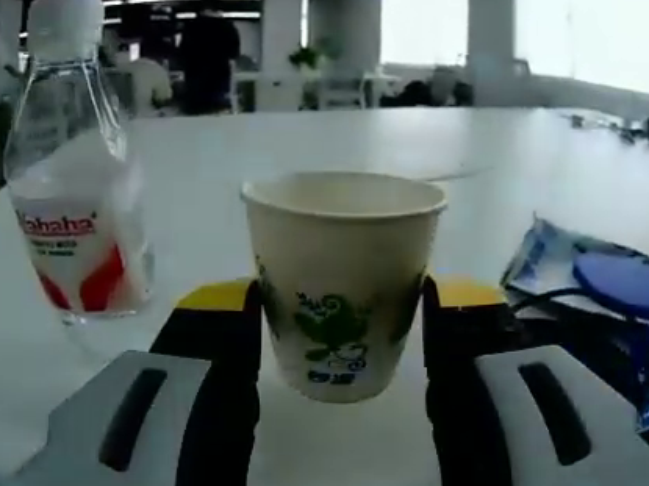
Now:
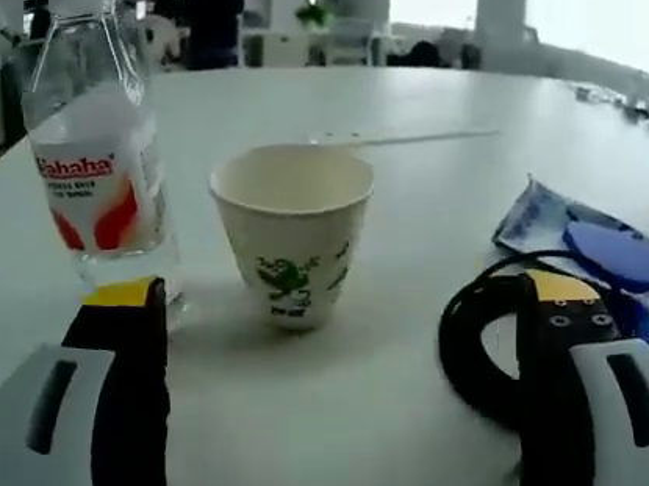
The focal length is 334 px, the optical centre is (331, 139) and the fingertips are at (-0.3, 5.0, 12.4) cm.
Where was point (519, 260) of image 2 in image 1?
[534, 302]
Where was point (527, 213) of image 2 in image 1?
[534, 252]
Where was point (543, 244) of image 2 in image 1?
[554, 283]
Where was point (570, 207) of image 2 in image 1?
[578, 241]
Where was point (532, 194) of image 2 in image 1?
[538, 232]
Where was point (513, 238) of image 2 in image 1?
[523, 279]
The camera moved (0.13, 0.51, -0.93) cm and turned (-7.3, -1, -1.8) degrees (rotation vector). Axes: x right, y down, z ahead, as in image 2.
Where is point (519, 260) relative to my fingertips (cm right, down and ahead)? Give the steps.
Same point in image 1: (534, 302)
Lens distortion: too large to triangulate
Depth ~ 17.0 cm
Right of the camera ~ 11.5 cm
Down from the camera ~ 7.3 cm
From the fingertips = (right, down, depth) - fingertips = (11.5, 7.3, 17.0) - (-0.3, 5.0, 12.4) = (11.8, 2.3, 4.6) cm
If I closed now, would that point be between the fingertips? no
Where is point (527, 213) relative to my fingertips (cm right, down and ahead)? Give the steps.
Same point in image 1: (534, 252)
Lens distortion: too large to triangulate
Depth ~ 23.0 cm
Right of the camera ~ 15.8 cm
Down from the camera ~ 5.9 cm
From the fingertips = (right, down, depth) - fingertips = (15.8, 5.9, 23.0) - (-0.3, 5.0, 12.4) = (16.1, 0.9, 10.6) cm
If I closed now, would that point be between the fingertips? no
